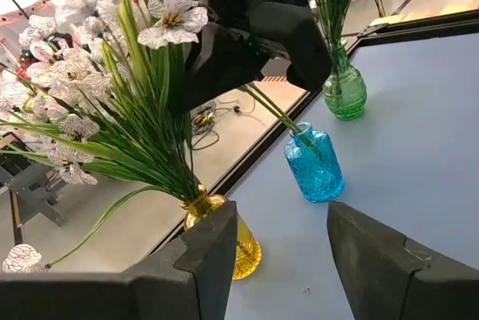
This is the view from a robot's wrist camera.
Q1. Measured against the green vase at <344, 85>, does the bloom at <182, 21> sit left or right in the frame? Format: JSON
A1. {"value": "left"}

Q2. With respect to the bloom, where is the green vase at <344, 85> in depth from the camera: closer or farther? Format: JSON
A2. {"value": "farther"}

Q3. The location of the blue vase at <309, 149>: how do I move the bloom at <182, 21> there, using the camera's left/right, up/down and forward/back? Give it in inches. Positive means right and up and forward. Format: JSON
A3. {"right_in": 4.5, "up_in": -3.0, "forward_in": 7.2}

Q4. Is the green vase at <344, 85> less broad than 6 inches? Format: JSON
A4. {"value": true}

